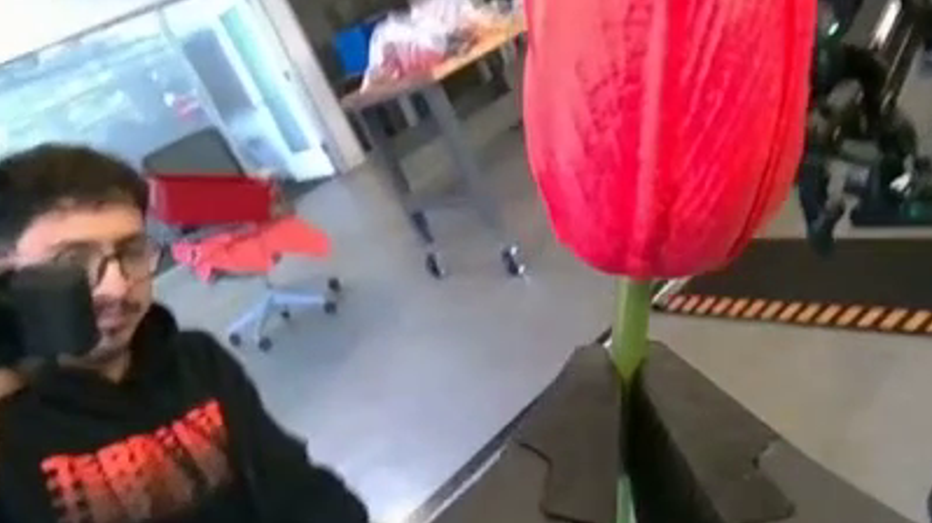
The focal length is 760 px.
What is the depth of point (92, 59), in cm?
499.9
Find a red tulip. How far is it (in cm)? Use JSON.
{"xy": [666, 57], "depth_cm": 8.2}
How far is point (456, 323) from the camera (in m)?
3.45
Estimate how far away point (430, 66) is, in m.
3.72
